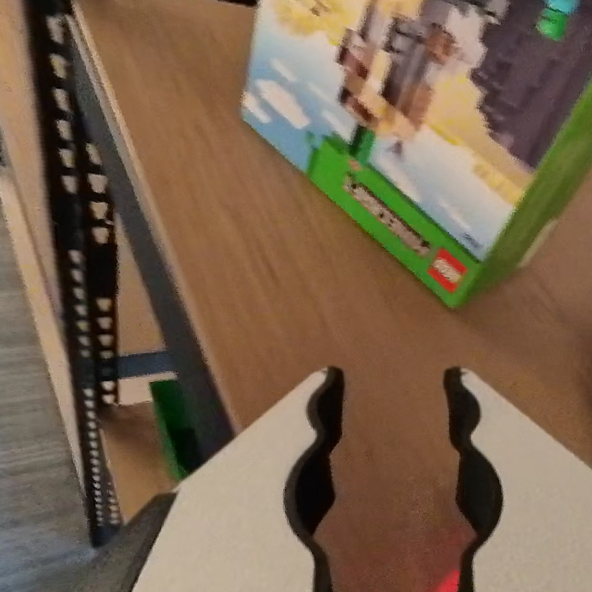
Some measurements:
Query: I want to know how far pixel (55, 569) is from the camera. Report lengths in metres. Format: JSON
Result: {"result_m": 1.277}
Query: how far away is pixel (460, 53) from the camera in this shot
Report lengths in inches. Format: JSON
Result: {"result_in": 11.5}
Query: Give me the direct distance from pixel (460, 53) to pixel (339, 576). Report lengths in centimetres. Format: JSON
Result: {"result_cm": 24.1}
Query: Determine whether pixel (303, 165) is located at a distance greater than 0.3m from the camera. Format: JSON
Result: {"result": true}
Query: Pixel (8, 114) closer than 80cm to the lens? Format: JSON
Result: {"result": false}
